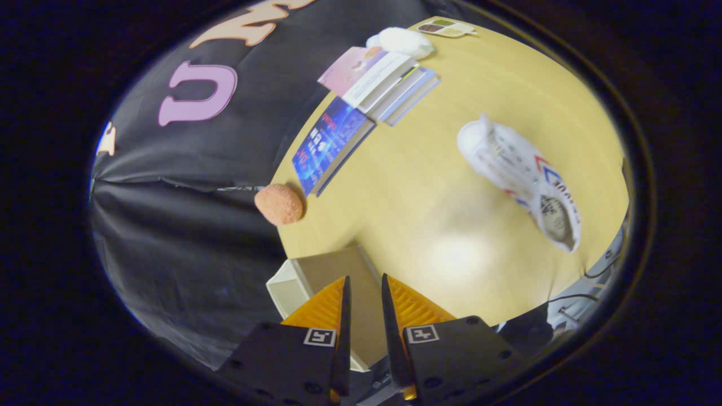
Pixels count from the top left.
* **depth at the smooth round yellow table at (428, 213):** 12.3 in
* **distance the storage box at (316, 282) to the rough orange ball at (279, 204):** 13.2 in
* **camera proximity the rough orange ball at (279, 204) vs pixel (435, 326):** pixel (435, 326)
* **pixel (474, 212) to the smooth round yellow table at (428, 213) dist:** 3.2 in
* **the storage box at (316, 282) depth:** 10.1 in
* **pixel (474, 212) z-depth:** 10.2 in
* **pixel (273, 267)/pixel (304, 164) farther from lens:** pixel (273, 267)
